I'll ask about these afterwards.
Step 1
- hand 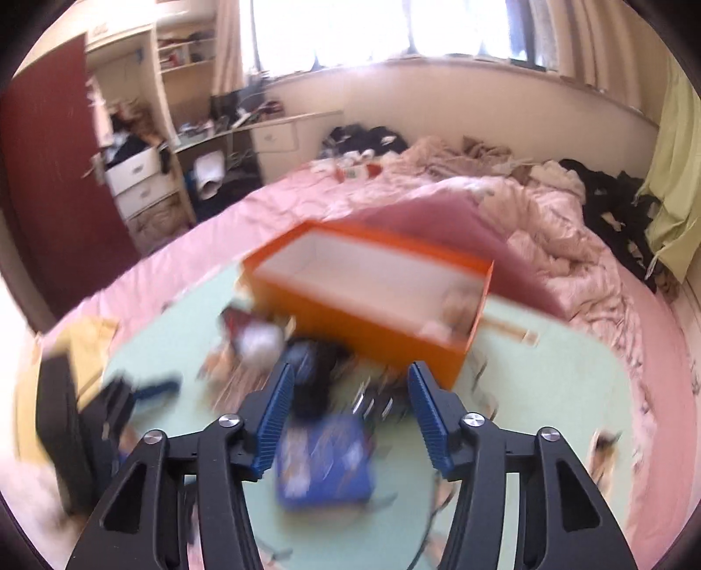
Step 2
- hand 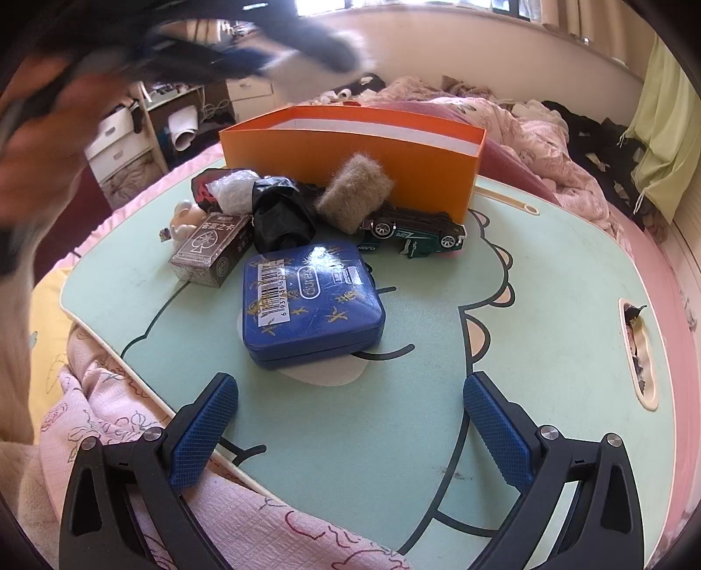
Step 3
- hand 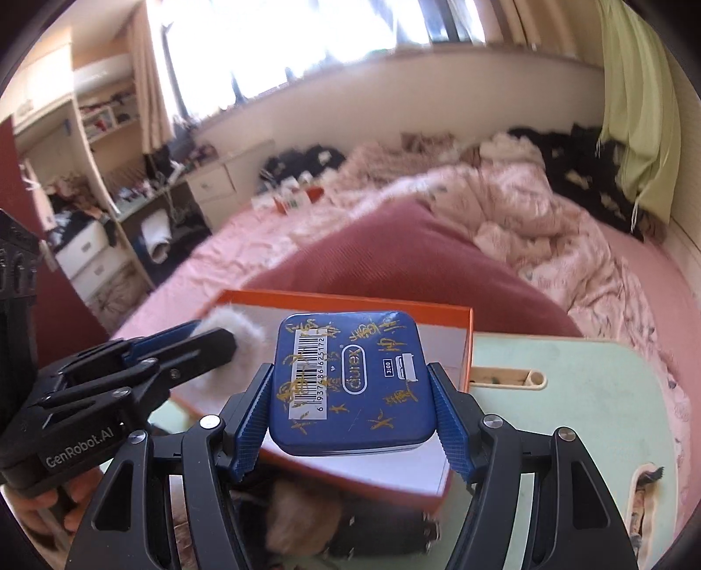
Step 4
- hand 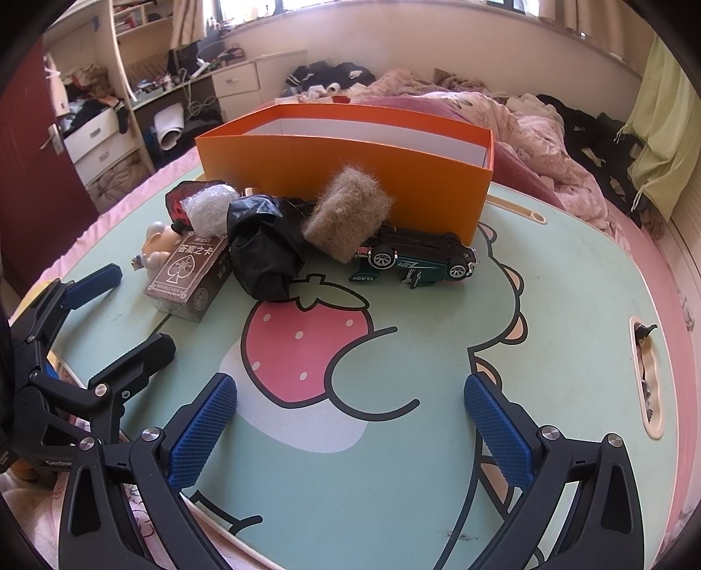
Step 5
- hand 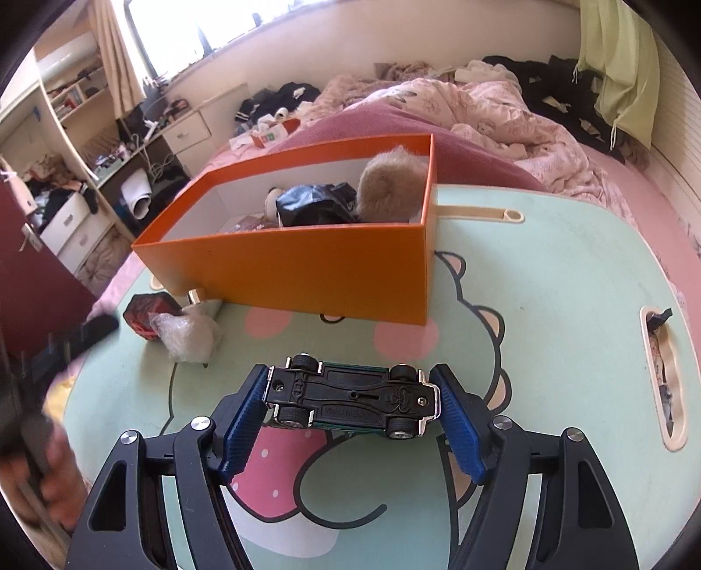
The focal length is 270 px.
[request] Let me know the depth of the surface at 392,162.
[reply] 131mm
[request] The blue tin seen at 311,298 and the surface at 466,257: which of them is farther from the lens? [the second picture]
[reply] the surface at 466,257
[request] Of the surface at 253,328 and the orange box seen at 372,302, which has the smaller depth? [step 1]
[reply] the surface at 253,328
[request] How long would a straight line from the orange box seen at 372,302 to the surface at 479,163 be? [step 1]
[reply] 877mm
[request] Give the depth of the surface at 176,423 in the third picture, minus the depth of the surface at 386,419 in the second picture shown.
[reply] 92mm
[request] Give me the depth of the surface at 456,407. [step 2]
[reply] 114mm
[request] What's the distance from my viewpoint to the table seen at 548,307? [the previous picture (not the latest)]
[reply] 144mm
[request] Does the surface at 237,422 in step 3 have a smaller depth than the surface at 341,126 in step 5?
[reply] yep
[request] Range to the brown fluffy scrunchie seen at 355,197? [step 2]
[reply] 167mm
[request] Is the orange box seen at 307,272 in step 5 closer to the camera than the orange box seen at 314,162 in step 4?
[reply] yep
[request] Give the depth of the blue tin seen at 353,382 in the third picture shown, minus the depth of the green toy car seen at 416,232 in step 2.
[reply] -72mm
